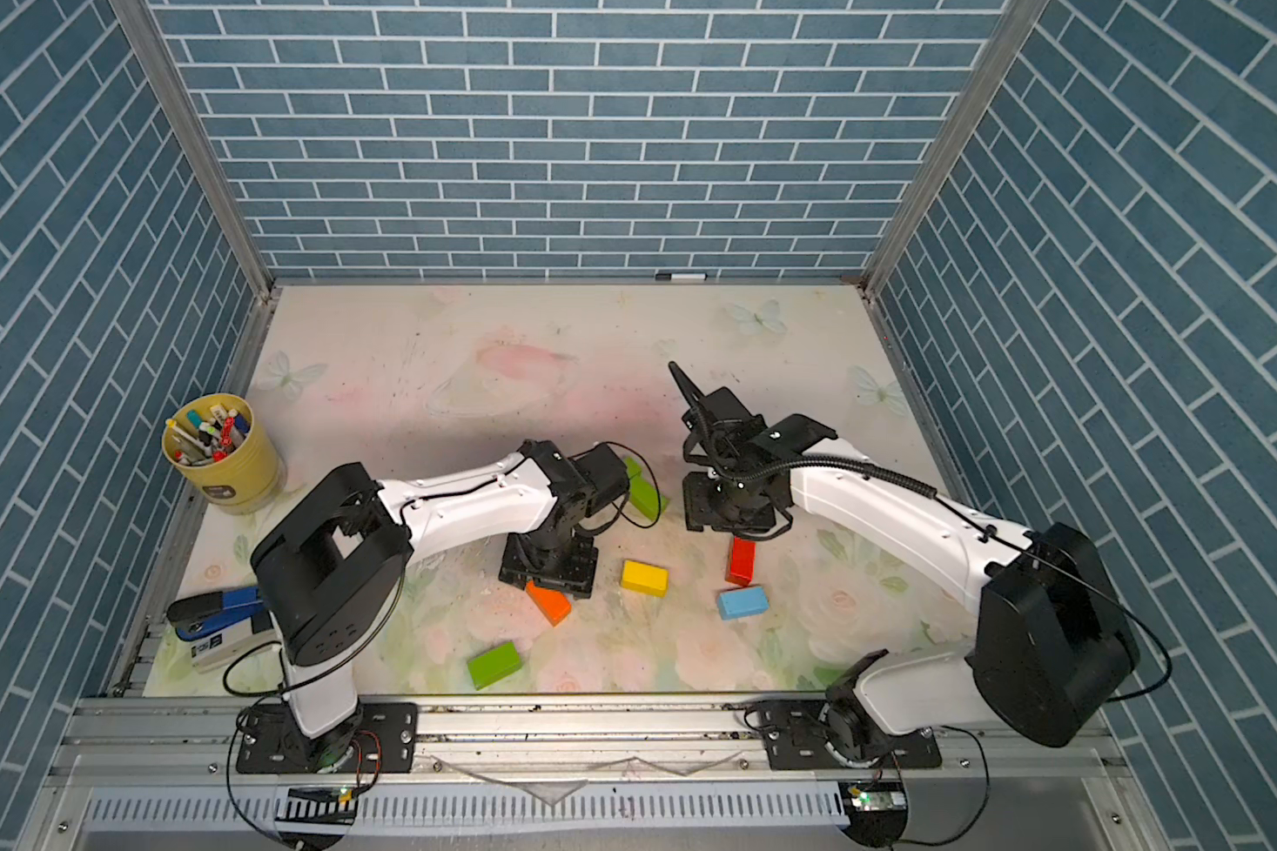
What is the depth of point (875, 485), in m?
0.541
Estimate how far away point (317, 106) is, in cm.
98.9
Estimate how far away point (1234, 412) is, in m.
0.617
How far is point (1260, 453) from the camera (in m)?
0.595
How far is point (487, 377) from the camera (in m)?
1.098
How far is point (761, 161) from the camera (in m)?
1.073
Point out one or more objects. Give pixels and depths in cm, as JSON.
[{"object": "yellow block", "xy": [635, 576], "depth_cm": 85.9}, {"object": "red block", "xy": [740, 564], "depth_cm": 87.7}, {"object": "yellow pen cup", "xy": [215, 442], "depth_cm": 89.9}, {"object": "aluminium front rail", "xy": [489, 776], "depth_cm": 73.4}]
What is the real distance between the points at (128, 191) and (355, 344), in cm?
41.4
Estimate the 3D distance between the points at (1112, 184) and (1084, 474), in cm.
35.0
